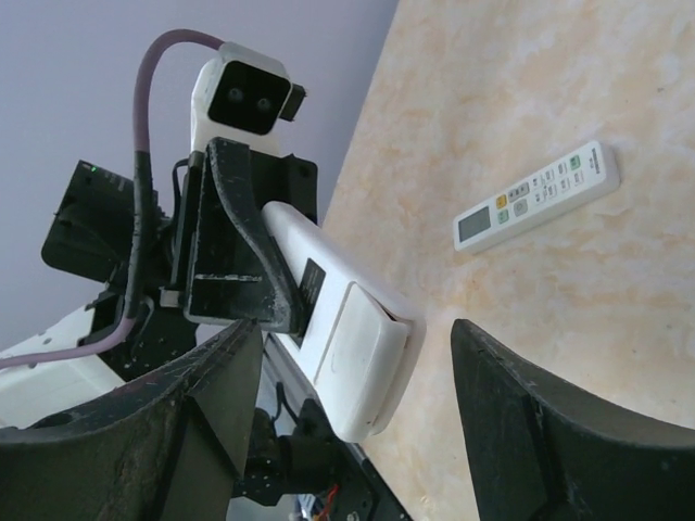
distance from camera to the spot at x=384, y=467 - 470 mm
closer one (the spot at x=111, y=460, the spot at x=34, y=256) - The spot at x=111, y=460
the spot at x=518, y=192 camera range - 375 mm
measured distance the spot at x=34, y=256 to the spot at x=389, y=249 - 477 mm
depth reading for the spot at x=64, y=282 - 664 mm
